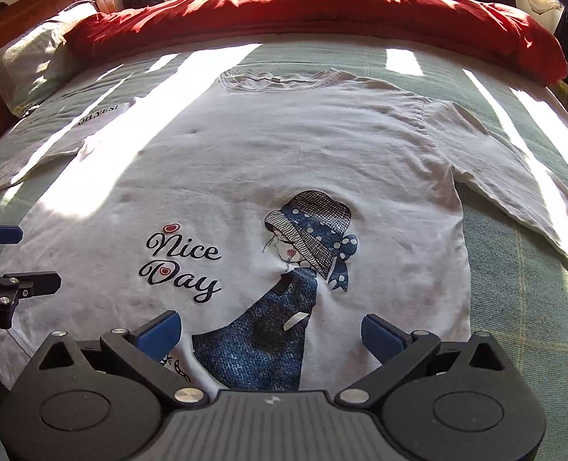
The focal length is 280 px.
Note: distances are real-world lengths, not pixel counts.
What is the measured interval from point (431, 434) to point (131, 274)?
209 mm

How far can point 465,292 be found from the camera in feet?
0.49

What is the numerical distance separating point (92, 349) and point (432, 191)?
9.73 inches

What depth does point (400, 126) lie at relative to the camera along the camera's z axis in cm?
26.8

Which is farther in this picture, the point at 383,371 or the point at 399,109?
the point at 399,109

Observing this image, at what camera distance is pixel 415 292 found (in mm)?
161

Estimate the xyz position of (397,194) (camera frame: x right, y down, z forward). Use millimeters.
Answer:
(92, -31, 214)

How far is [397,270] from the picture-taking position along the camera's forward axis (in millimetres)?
172

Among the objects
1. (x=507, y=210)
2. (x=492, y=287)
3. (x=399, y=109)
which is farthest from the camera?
(x=399, y=109)

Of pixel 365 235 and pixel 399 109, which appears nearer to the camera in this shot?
pixel 365 235

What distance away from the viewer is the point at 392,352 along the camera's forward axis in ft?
0.32

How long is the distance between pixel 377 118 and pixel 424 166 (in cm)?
8.7

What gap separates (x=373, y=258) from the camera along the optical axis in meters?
0.18

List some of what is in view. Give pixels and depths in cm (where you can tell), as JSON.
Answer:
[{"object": "green bedcover", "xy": [526, 311]}, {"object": "white shirt", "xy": [290, 153], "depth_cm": 25.2}]

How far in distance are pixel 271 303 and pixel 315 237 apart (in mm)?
58

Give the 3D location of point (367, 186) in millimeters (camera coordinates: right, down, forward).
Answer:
(68, -37, 220)

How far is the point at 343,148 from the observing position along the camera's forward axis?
0.25 m

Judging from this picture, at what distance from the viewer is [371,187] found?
219 mm
